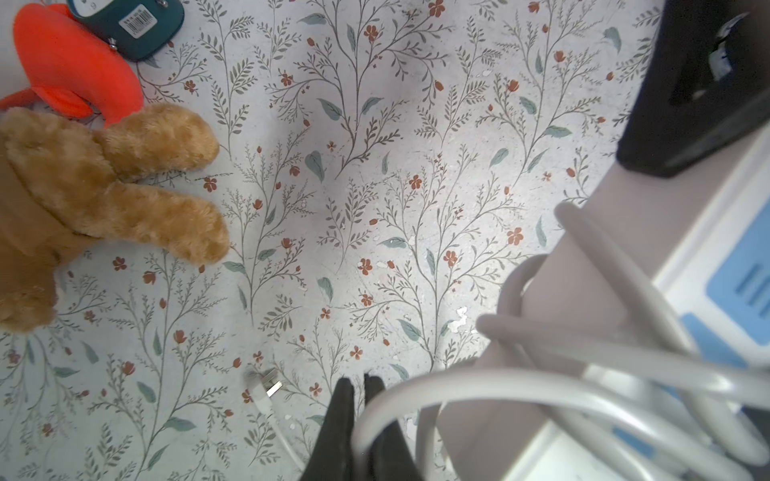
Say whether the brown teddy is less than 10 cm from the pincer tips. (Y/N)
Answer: N.
